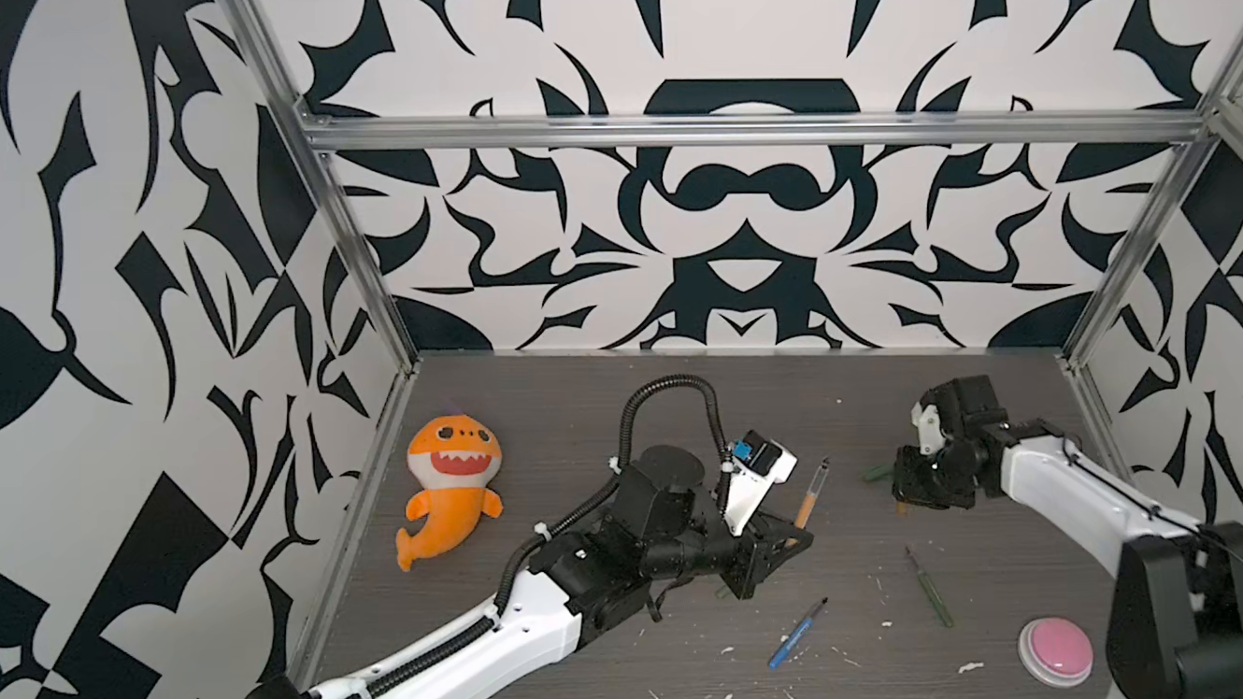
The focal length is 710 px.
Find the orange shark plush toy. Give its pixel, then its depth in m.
(454, 461), 0.989 m
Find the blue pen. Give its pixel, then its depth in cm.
(789, 647), 90.0 cm
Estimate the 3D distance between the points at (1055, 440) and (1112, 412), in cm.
64.4
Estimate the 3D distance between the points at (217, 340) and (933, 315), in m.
1.05
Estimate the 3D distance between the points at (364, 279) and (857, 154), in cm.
78.8
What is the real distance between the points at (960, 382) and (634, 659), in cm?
52.1
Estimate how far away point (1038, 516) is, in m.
0.65
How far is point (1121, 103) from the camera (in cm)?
95.8
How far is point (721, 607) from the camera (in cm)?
94.5
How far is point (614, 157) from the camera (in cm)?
101.9
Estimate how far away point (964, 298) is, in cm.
121.3
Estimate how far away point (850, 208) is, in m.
1.09
